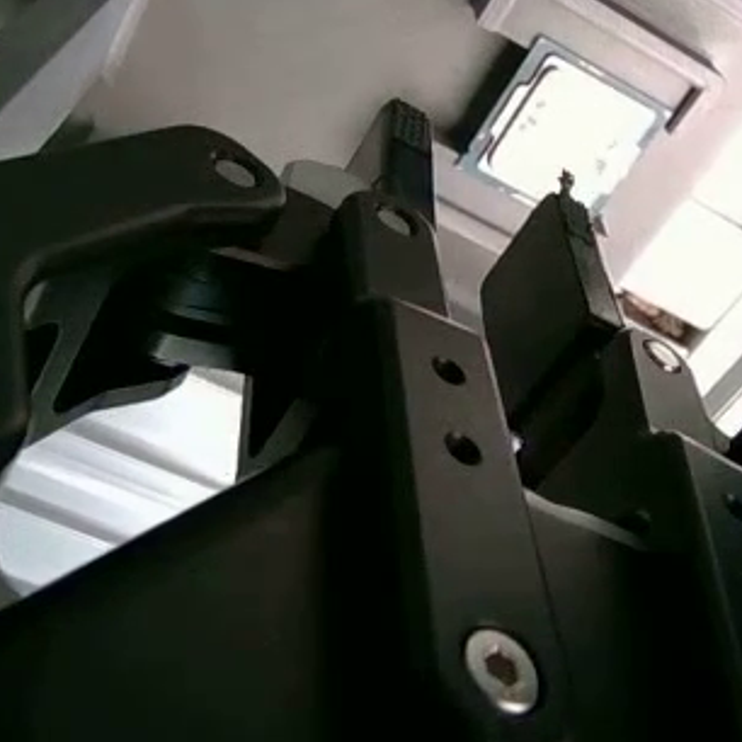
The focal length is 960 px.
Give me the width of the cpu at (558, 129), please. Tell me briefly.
The cpu at (558, 129) has a width of 37 millimeters.
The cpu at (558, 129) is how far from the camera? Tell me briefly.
The range from the camera to the cpu at (558, 129) is 226 millimeters.
